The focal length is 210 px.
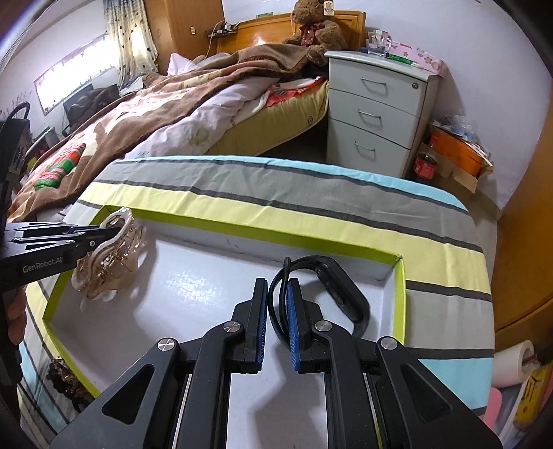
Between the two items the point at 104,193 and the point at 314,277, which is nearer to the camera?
the point at 314,277

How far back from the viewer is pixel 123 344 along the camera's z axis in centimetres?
11.6

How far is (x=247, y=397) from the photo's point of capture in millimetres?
98

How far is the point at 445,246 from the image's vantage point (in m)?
0.146

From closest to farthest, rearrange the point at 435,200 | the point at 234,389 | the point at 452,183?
the point at 234,389
the point at 435,200
the point at 452,183

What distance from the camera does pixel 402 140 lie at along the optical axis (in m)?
0.625

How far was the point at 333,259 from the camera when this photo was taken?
0.432 ft

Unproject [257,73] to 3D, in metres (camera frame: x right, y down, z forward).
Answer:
(-0.065, -0.581, 0.617)

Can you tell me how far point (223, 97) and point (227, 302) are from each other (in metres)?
0.622

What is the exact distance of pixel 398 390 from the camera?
4.1cm

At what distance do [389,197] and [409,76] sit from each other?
2.015 feet

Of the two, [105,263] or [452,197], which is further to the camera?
[452,197]

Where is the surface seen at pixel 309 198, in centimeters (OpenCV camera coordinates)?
(3.2, -3.1, 19.2)

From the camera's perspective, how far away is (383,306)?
12.3 centimetres

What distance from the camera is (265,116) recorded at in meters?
0.655

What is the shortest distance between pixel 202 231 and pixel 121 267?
0.249ft

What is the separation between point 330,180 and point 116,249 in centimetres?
20.4
